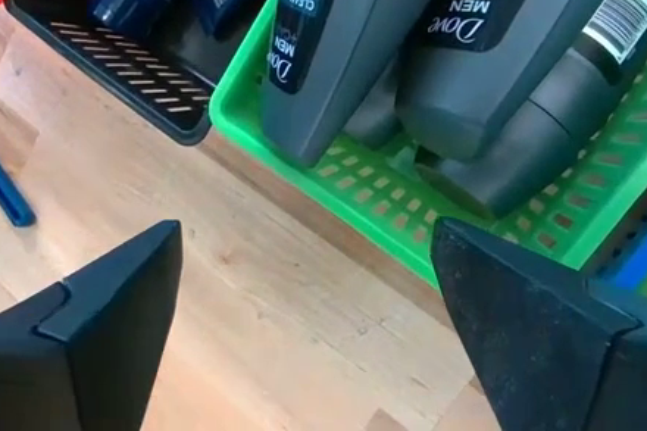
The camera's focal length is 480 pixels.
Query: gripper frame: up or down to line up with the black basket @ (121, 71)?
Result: You'd move up.
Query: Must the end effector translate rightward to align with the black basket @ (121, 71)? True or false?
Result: False
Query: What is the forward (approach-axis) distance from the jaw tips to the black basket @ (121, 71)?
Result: 9.2 centimetres ahead.
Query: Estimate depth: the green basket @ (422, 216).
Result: 16.3 centimetres from the camera.
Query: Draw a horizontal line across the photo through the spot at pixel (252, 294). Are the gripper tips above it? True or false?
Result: True.
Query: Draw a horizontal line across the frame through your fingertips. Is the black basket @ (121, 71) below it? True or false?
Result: False.
